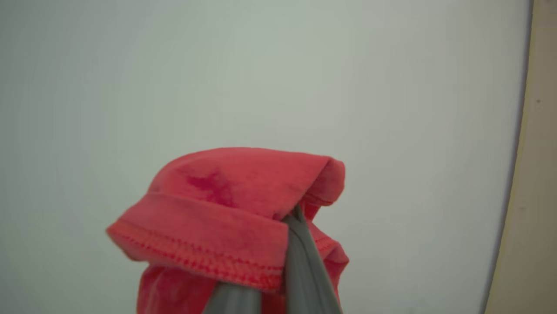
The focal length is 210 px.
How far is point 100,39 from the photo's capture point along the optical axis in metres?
0.398

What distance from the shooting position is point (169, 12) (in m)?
0.428

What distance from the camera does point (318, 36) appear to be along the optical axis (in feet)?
1.488

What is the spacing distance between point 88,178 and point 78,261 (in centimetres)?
17.1

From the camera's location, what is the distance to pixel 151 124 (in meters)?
0.434

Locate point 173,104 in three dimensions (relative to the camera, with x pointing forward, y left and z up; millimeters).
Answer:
(442, 217, 146)

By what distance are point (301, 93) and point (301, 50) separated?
9.0 centimetres

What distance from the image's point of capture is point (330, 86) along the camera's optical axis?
468 millimetres

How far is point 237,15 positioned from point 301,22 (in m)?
0.136

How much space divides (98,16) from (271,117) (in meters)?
0.394

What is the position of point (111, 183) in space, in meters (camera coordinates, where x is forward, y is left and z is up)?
(0.420, 0.335, -0.019)

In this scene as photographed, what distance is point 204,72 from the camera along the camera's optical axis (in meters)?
0.446

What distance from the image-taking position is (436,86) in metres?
0.495

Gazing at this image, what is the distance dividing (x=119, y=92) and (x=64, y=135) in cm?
13.1

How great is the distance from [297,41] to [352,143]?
0.253 meters

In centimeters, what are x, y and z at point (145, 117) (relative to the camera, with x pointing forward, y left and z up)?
(43.0, 27.0, 11.6)

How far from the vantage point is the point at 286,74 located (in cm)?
45.5

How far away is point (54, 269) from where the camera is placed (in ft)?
1.305
